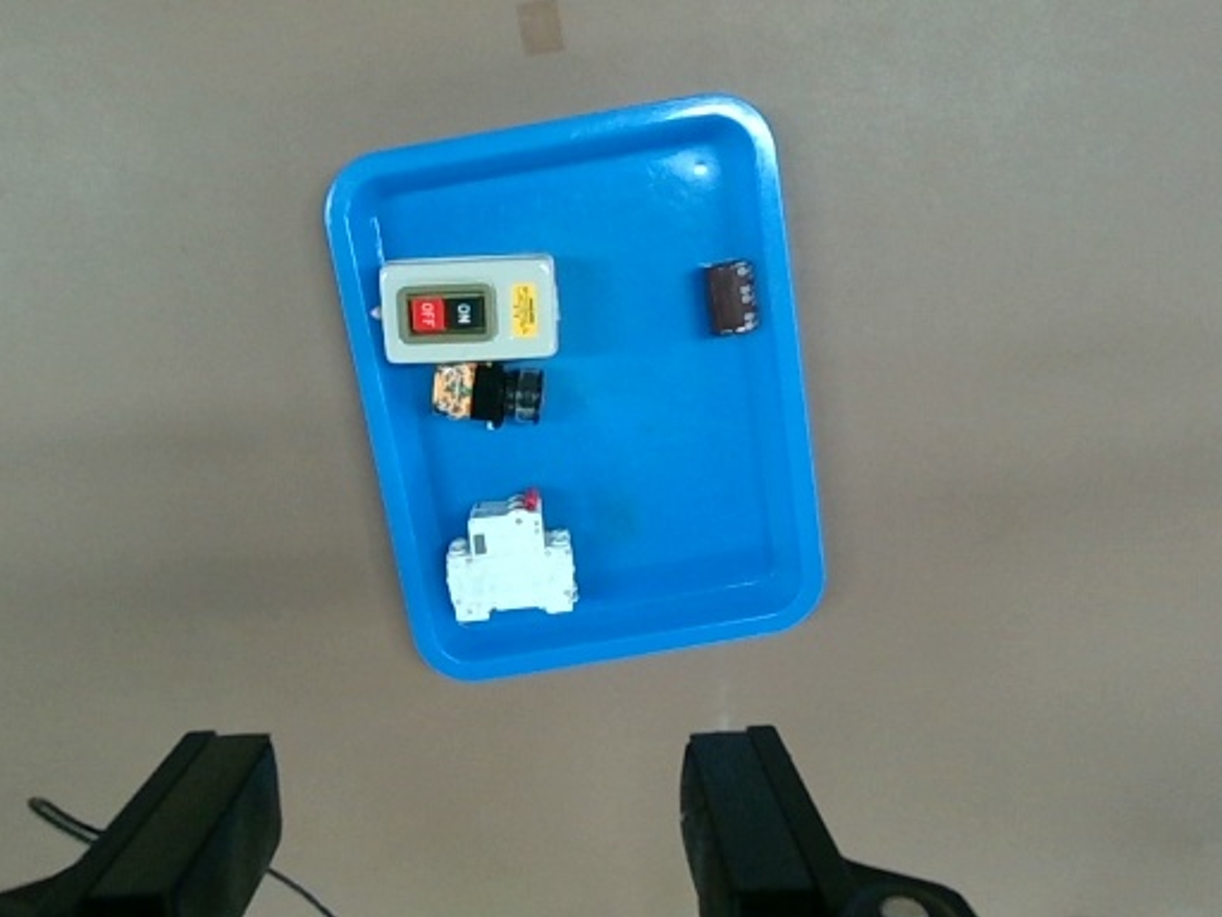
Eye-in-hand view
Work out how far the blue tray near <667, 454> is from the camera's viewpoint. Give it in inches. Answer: about 23.5 in
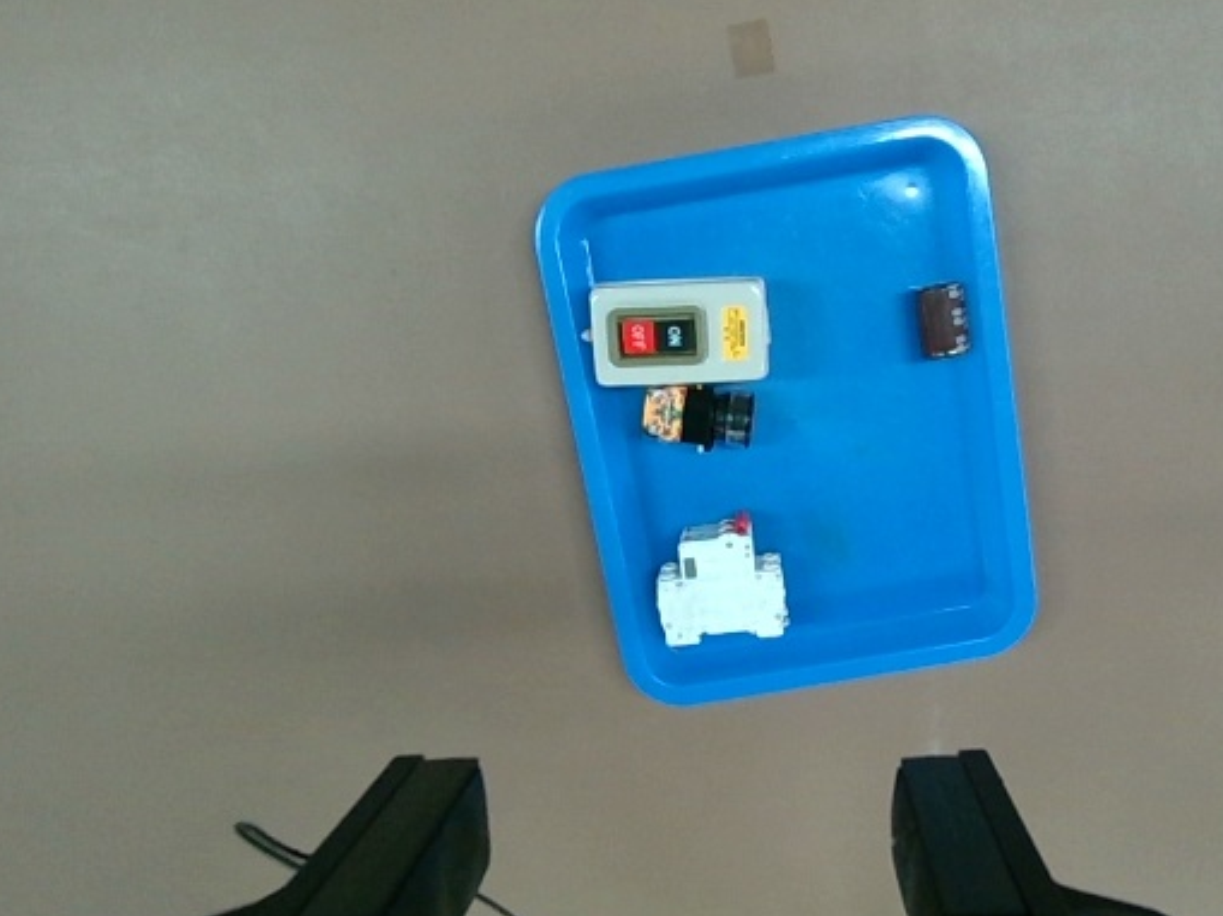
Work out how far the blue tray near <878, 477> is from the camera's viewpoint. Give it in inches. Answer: about 23.6 in
